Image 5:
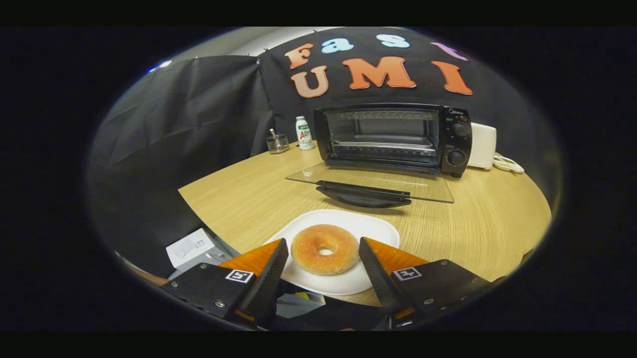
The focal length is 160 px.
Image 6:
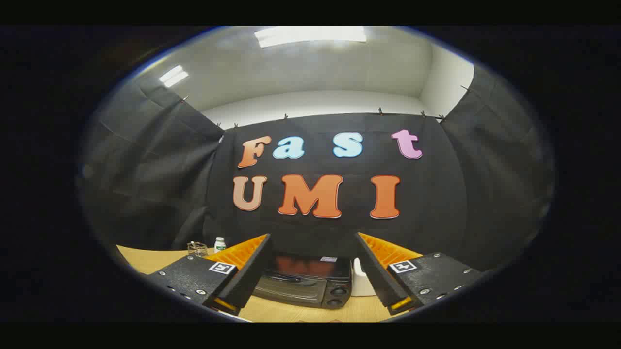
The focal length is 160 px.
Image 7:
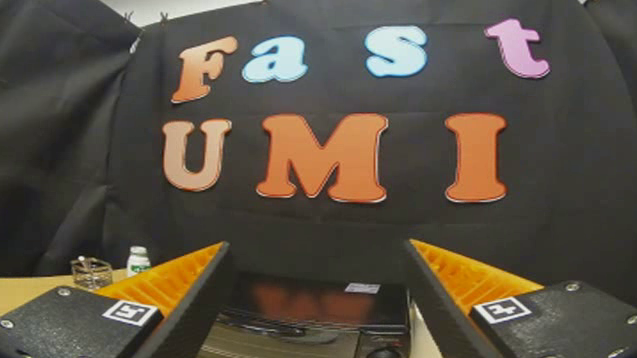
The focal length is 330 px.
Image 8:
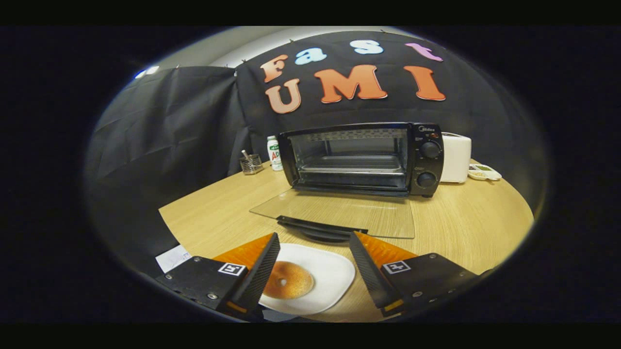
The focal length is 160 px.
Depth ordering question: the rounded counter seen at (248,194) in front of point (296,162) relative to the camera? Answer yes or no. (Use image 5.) Yes
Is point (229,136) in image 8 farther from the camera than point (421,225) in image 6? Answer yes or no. Yes
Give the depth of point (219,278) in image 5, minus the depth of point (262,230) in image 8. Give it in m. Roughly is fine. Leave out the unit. -0.23
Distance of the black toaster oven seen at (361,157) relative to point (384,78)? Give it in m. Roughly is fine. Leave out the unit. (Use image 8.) 0.60
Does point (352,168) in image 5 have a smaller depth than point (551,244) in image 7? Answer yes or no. Yes
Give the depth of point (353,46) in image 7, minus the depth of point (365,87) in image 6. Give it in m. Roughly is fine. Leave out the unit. -0.80
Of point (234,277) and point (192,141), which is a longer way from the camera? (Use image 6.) point (192,141)
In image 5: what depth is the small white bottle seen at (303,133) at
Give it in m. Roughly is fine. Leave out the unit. 0.66
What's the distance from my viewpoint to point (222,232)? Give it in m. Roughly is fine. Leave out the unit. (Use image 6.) 0.99
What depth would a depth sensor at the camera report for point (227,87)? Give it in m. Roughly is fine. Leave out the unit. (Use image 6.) 1.62
